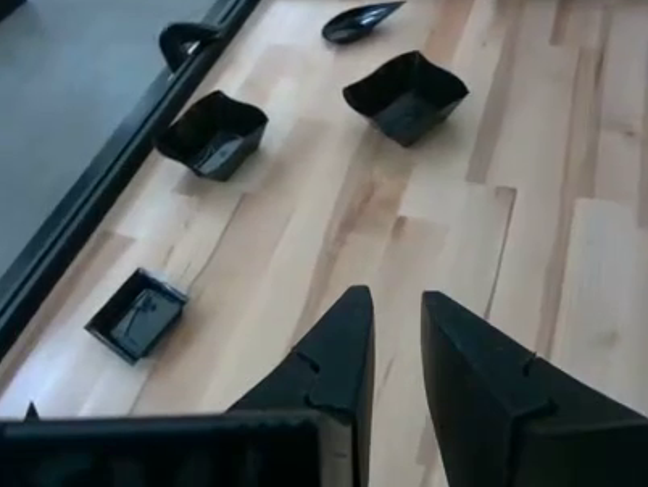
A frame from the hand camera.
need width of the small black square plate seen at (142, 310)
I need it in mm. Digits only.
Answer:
63
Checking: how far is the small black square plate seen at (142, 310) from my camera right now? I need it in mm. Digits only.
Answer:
412
